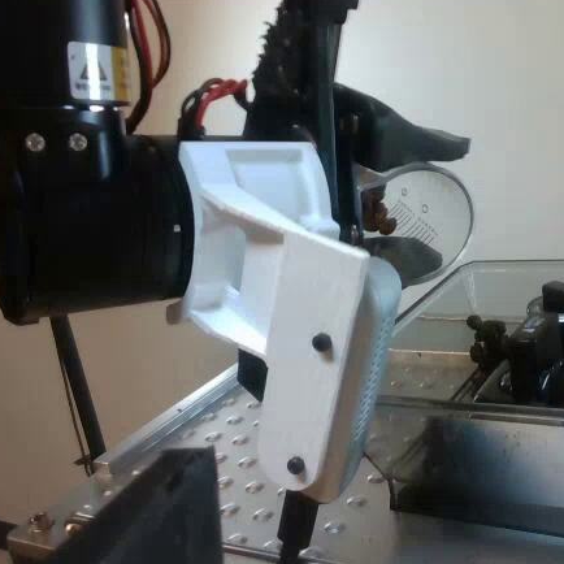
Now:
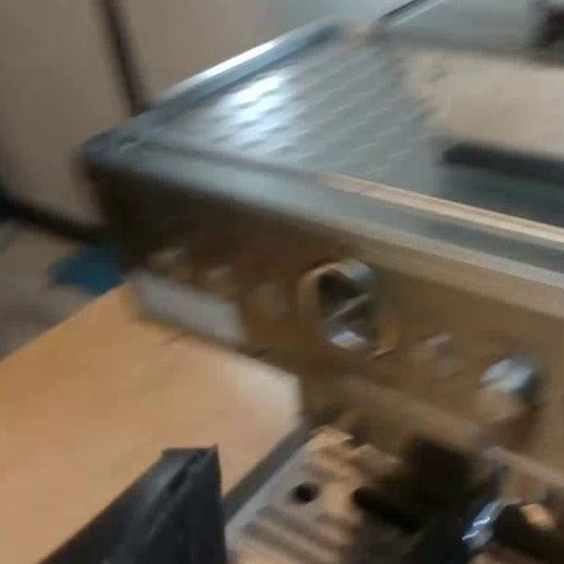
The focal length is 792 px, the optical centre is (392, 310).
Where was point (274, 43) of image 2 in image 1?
[213, 384]
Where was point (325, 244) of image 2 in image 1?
out of view
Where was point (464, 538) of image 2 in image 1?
out of view
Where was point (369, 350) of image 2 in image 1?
out of view
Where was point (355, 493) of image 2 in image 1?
out of view
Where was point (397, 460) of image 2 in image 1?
out of view
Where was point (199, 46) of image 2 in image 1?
[140, 347]
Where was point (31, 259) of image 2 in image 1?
out of view
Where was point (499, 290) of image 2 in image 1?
out of view
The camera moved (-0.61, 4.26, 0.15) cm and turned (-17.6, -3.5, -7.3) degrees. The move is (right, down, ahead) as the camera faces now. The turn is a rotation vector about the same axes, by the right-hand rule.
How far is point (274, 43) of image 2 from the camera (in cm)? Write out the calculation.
Same point in image 1: (213, 384)
Lens distortion: small
Corrected for the turn = (213, 384) rotated by (17.6, 3.5, 7.3) degrees = (268, 118)
Disparity in y = 118 - 43 = 75 px
Pixels from centre = 118 - 310 = -192 px
Depth = (focal length * move down - pixels from centre * move ahead) / disparity = (792 * 4.26 - (-192) * 0.15) / 75 = (3373.92 - (-28.8)) / 75 = 3402.72 / 75 = 45.4 cm
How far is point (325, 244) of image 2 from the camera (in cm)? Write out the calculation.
Same point in image 1: out of view, so can't triangulate
Depth by eye ≈ 30.1 cm
